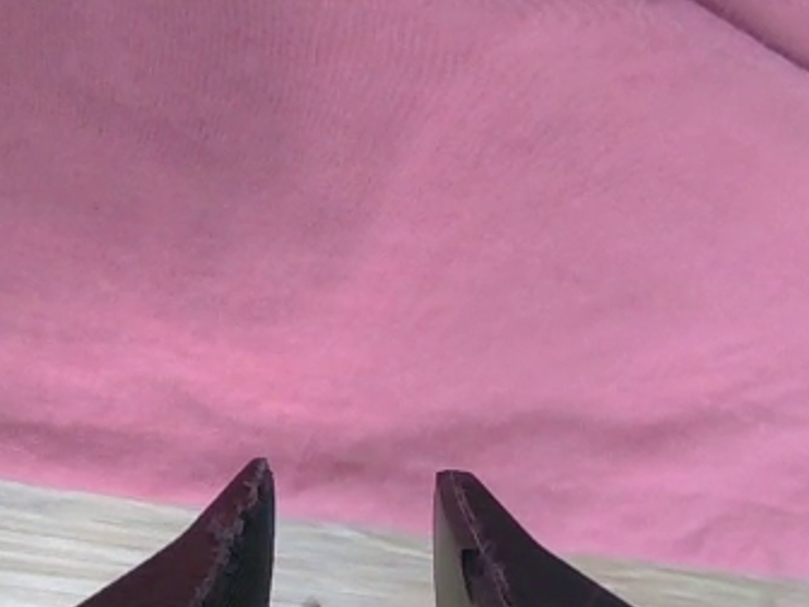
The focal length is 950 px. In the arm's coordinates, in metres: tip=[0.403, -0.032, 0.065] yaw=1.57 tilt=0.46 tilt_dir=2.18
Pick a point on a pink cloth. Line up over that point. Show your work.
Pink cloth: pixel (588, 140)
Spot straight below the gripper: (267, 319)
Gap right in the image ≈ 0.068 m
Gap up in the image ≈ 0.028 m
Image right, in the arm's axes = (cos(yaw), sin(yaw)) = (cos(1.57), sin(1.57)) = (0.001, 1.000)
Image up, in the arm's axes = (-sin(yaw), cos(yaw)) = (-1.000, 0.001)
Move = gap right × image right + gap up × image up = 0.068 × (0.001, 1.000) + 0.028 × (-1.000, 0.001) = (-0.028, 0.068) m
Goal = tip + move = (0.403, -0.032) + (-0.028, 0.068) = (0.375, 0.036) m
Length of the move = √((-0.028)² + 0.068²) = 0.074 m
Already lined up (within 0.02 m)? 0.074 ≥ 0.02, so no
